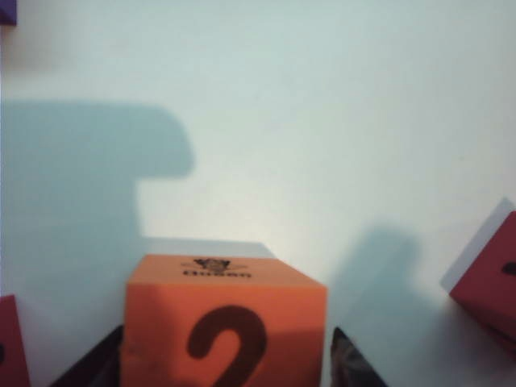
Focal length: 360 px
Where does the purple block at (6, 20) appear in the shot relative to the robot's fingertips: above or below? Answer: above
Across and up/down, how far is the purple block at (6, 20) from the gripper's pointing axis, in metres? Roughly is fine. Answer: 0.08 to the left, then 0.07 up
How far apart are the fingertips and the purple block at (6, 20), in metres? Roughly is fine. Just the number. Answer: 0.13
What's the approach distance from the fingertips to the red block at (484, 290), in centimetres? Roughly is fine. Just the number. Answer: 5
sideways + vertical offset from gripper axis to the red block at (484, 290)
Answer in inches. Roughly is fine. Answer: 4 to the right, then 1 down
